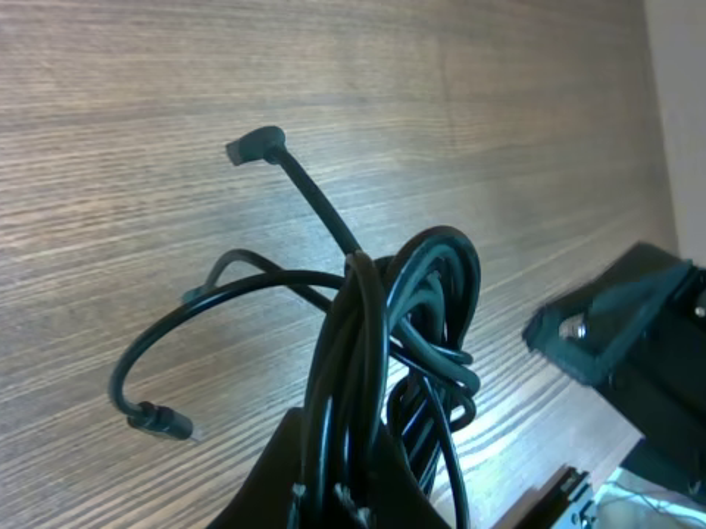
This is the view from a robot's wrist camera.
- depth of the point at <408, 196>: 368 mm.
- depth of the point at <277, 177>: 297 mm.
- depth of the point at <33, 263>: 214 mm.
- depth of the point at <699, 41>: 640 mm.
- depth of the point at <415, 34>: 380 mm.
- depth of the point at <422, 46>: 385 mm.
